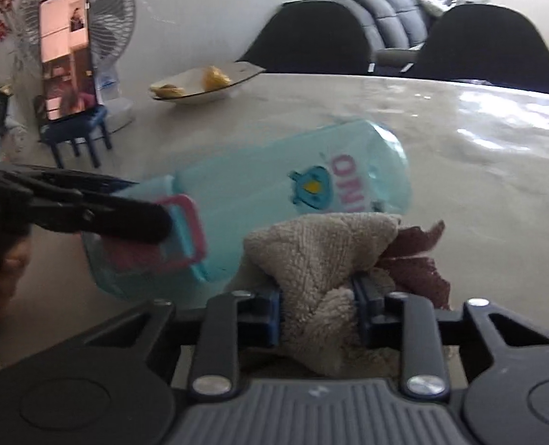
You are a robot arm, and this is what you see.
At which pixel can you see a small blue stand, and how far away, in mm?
(77, 128), 345 mm
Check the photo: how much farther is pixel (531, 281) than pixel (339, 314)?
59 mm
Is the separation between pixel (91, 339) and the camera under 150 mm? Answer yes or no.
yes
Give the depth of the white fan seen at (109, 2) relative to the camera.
389 mm
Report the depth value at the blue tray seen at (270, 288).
I'd need a view that shows the blue tray, and this one doesn't.
